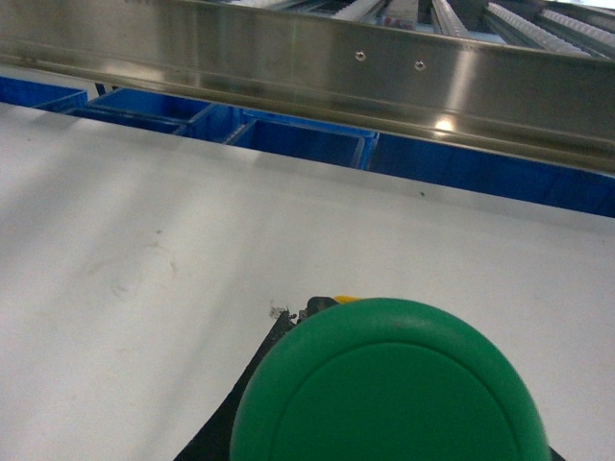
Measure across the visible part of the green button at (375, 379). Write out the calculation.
Physical span ≈ 4.8 cm
Opposite edges: (250, 379), (521, 379)
Span in the image = 521 - 250 = 271 px
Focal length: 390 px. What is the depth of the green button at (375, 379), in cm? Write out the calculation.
Depth = focal length * physical span / span in the image = 390 * 4.8 / 271 = 6.9 cm
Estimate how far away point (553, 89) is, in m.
0.352
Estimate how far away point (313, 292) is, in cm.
35.8
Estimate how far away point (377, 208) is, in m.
0.449
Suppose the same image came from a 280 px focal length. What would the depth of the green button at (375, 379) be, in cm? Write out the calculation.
Depth = focal length * physical span / span in the image = 280 * 4.8 / 271 = 5.0 cm
